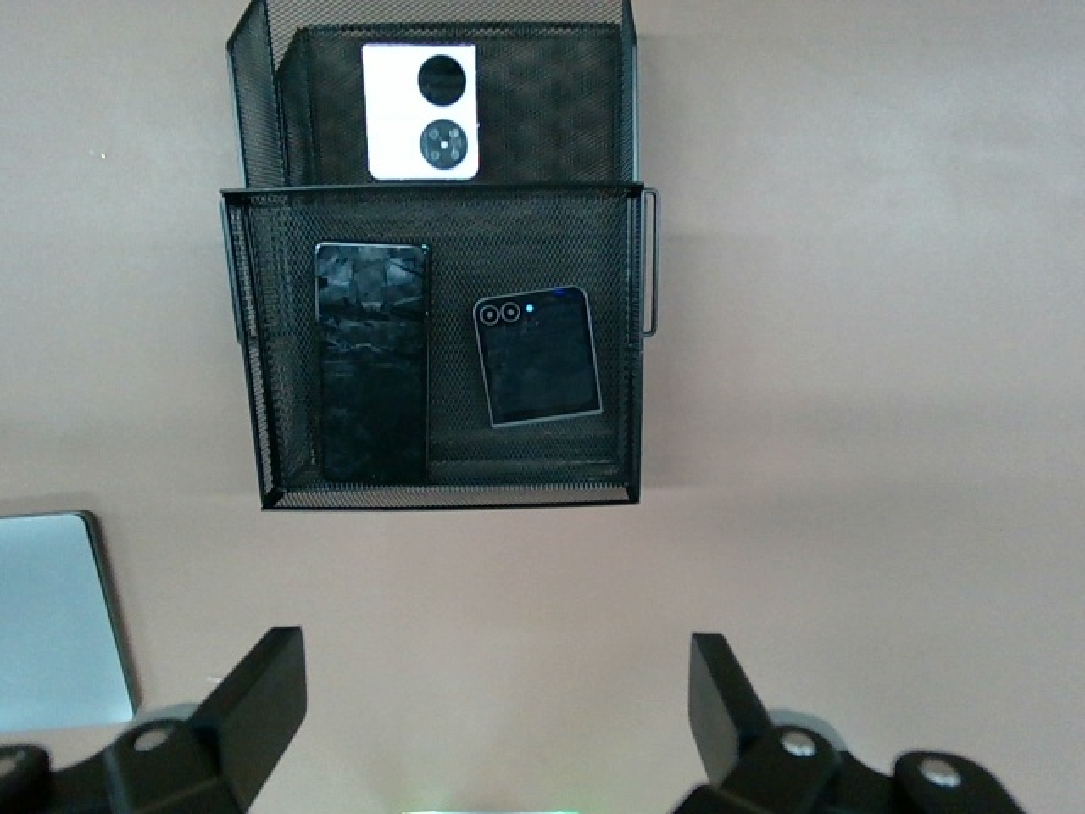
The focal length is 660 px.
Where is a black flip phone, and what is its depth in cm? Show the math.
Pixel: (538, 356)
Edge pixels: (528, 291), (547, 420)
Apparent size = √((547 - 528)² + (420 - 291)²) = 130 px
Physical size ≈ 8.2 cm
Distance = focal length × physical size / apparent size = 660 × 8.2 / 130 = 41.6 cm
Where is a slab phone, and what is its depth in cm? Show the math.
Pixel: (375, 360)
Edge pixels: (372, 245), (372, 482)
Apparent size = 482 - 245 = 237 px
Physical size ≈ 15.2 cm
Distance = focal length × physical size / apparent size = 660 × 15.2 / 237 = 42.3 cm
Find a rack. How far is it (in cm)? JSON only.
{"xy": [243, 340], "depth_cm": 40.5}
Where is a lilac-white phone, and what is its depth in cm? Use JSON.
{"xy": [421, 111], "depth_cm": 43.3}
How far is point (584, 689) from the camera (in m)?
0.629
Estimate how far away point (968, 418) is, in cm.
57.2
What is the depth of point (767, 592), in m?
0.608
